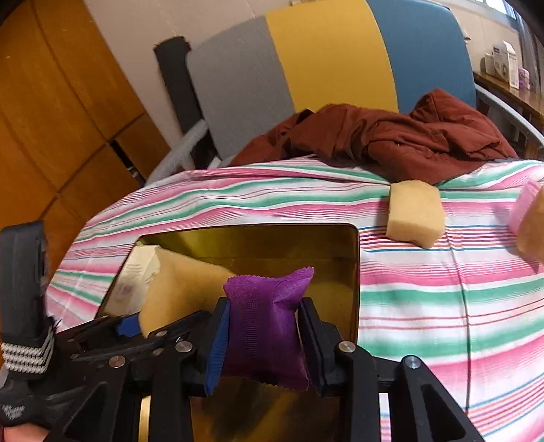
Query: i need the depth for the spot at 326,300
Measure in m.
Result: 0.185 metres
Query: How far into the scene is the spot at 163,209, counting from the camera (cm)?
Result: 41.5 centimetres
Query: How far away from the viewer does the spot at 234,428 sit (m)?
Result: 0.124 metres
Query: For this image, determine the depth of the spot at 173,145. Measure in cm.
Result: 131.8 centimetres
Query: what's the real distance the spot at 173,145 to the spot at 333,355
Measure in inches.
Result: 59.5 inches
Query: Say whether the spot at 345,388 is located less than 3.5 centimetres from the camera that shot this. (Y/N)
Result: N
